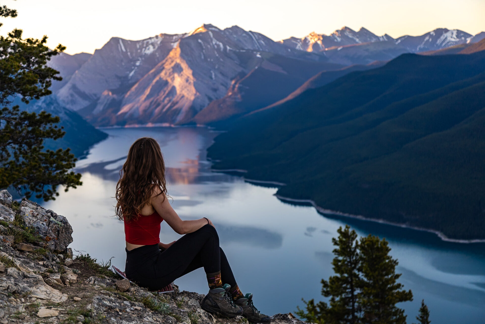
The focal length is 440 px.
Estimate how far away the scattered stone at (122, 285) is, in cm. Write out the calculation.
Endpoints: (116, 287), (130, 283)
True span ≈ 22.3 cm
Apparent span = √((130 - 116)² + (287 - 283)²) = 15 px
Depth = focal length × true span / apparent span = 440 × 22.3 / 15 = 654.1 cm
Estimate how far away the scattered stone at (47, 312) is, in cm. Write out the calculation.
Endpoints: (37, 313), (58, 312)
True span ≈ 25.1 cm
Apparent span = √((58 - 37)² + (313 - 312)²) = 21 px
Depth = focal length × true span / apparent span = 440 × 25.1 / 21 = 525.9 cm
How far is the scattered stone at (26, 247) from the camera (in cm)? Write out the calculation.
Endpoints: (17, 246), (34, 248)
True span ≈ 28.9 cm
Apparent span = √((34 - 17)² + (248 - 246)²) = 17 px
Depth = focal length × true span / apparent span = 440 × 28.9 / 17 = 748.0 cm
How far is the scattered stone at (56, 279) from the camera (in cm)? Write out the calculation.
Endpoints: (48, 276), (63, 285)
True span ≈ 26.1 cm
Apparent span = √((63 - 48)² + (285 - 276)²) = 17 px
Depth = focal length × true span / apparent span = 440 × 26.1 / 17 = 675.5 cm
